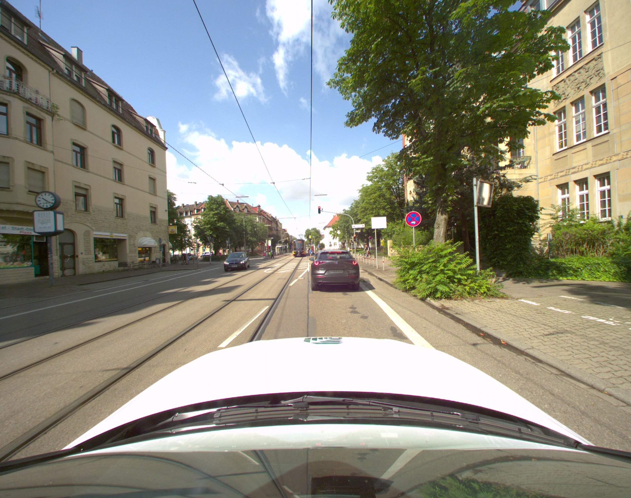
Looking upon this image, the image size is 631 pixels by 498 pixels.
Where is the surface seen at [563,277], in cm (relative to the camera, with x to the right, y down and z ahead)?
(869, 105, 842)

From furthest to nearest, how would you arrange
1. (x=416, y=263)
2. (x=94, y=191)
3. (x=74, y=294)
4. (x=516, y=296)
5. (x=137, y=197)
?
(x=137, y=197) → (x=94, y=191) → (x=74, y=294) → (x=416, y=263) → (x=516, y=296)

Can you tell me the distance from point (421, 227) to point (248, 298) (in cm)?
1244

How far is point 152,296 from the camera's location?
352 inches

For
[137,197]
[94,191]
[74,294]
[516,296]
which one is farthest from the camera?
[137,197]

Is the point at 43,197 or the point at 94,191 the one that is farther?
the point at 94,191

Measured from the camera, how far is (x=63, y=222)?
1303 centimetres

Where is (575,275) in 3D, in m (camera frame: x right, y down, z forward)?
(9.01, 0.98, 8.33)

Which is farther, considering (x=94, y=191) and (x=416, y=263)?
(x=94, y=191)

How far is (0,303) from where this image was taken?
30.6 feet

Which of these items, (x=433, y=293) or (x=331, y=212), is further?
(x=331, y=212)

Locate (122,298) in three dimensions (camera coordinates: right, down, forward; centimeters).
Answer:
(-735, 189, 879)

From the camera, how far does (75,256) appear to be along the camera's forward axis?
60.8ft

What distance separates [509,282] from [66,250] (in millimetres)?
28284

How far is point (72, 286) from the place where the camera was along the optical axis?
13.4 metres

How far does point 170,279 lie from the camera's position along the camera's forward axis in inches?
621

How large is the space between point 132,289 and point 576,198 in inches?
1014

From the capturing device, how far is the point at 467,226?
1317 cm

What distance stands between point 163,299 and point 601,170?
19.5 m

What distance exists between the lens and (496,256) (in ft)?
31.3

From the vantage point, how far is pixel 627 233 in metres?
10.0

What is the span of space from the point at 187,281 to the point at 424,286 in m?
12.5

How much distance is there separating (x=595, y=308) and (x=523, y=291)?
1878 millimetres
